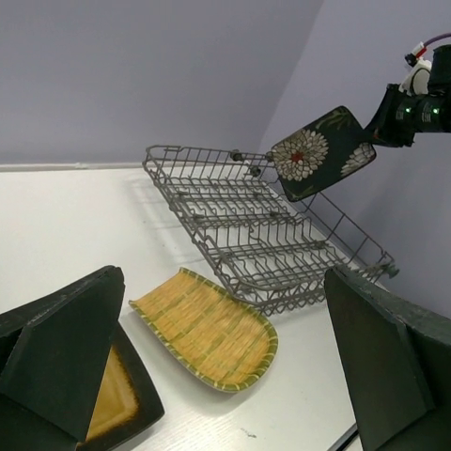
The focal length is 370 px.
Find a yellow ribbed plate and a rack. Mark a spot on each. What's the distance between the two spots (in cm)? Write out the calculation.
Yellow ribbed plate: at (208, 329), depth ≈ 56.7 cm
Rack: at (254, 235), depth ≈ 83.3 cm
Difference in the image plane ≈ 16.4 cm
Depth difference = 83.3 − 56.7 = 26.6 cm
Distance = √(difference in the image plane² + depth difference²) = √(16.4² + 26.6²) = 31.2 cm
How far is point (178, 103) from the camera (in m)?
0.880
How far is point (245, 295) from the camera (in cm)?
66.6
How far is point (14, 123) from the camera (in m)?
0.686
